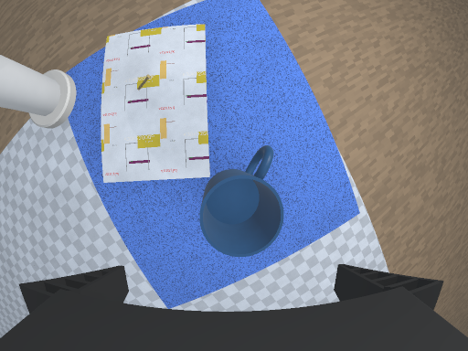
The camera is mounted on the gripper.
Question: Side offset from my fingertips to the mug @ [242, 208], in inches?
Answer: right: 0.6 inches

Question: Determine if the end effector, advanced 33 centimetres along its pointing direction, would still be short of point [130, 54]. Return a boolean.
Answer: false

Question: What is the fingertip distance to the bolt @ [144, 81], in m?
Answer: 0.248 metres

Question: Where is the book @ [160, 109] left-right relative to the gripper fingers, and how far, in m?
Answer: left: 0.084 metres

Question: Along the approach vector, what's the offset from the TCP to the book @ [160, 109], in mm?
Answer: 168 millimetres

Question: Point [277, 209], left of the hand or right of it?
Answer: right

